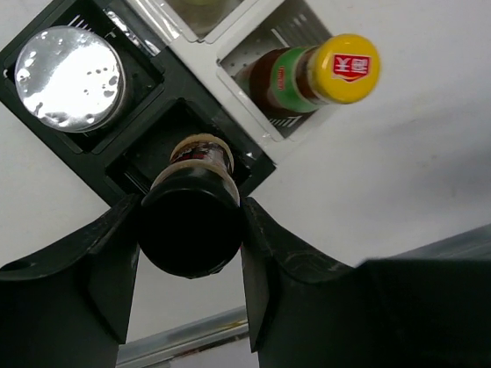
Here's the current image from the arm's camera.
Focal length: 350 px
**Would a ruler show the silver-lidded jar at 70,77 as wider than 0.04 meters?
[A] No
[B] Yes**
B

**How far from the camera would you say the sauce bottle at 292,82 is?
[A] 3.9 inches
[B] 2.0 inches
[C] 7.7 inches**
C

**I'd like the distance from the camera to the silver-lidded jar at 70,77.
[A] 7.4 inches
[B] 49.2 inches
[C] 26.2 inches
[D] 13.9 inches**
A

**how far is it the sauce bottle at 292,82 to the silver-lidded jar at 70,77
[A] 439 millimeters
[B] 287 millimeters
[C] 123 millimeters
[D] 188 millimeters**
C

